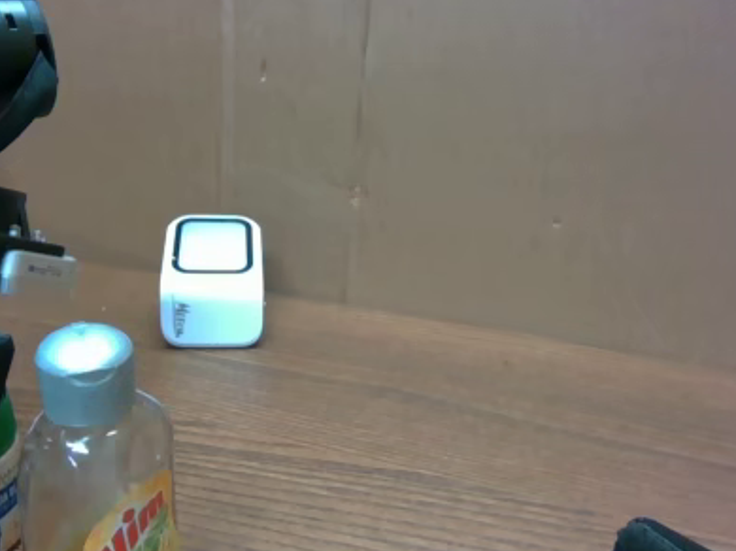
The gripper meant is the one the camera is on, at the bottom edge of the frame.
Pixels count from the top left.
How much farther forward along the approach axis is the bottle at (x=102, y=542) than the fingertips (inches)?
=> approx. 3.7in
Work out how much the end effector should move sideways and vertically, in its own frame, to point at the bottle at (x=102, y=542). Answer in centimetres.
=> left 7.9cm / down 9.0cm
